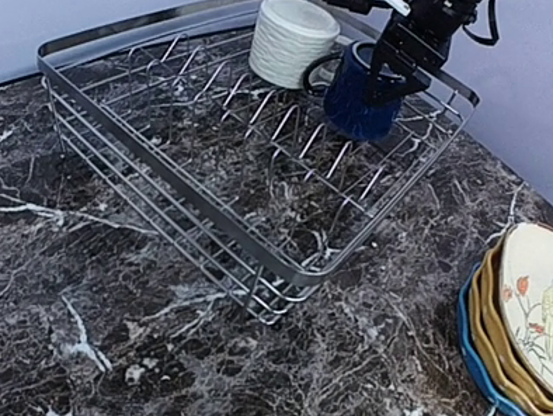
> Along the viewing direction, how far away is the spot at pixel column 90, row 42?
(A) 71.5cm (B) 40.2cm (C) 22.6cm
(B) 40.2cm
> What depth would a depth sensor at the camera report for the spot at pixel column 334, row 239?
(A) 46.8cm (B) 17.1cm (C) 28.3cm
(A) 46.8cm
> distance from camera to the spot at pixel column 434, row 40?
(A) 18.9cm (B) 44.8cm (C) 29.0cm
(B) 44.8cm
